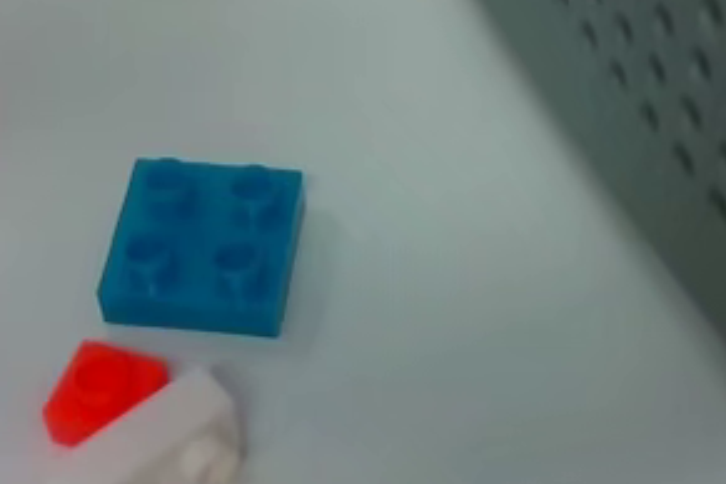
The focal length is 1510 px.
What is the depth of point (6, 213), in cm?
28.2
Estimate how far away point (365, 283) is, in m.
0.266
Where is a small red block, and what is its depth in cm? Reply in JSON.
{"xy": [108, 377], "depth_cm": 24.4}
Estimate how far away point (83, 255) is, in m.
0.274
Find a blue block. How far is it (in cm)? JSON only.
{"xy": [208, 233], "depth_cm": 26.3}
